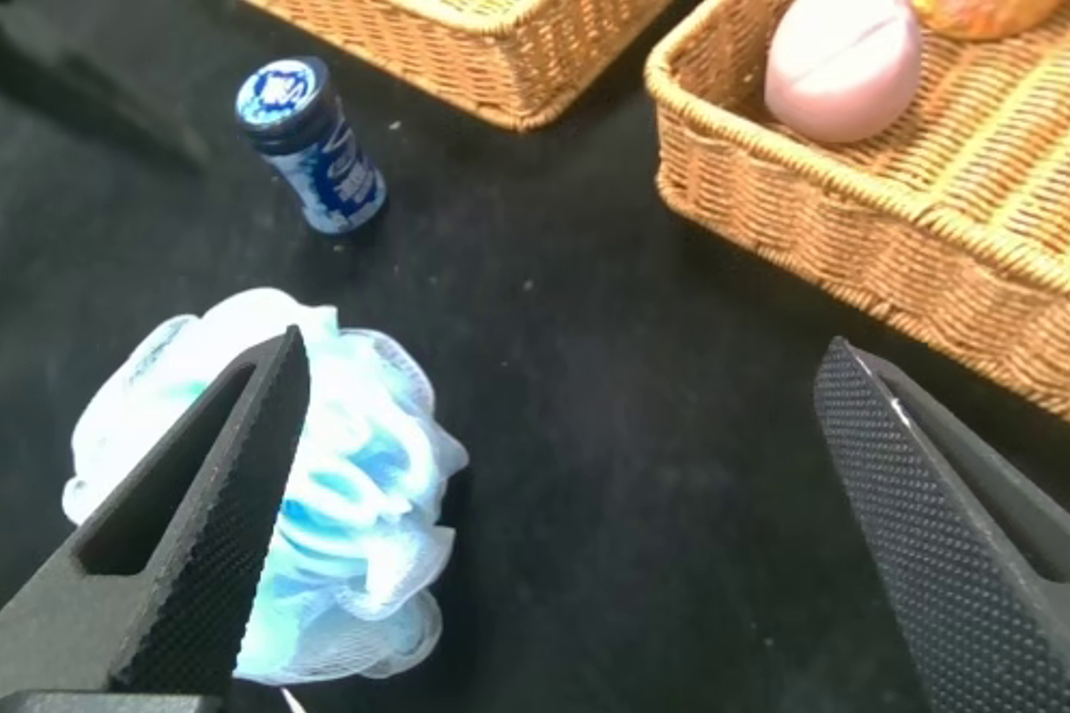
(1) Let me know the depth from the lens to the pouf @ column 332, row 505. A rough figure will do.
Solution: ~0.22 m.
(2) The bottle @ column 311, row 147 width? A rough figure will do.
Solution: ~0.04 m.
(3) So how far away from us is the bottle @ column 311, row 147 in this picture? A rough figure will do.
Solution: ~0.34 m.
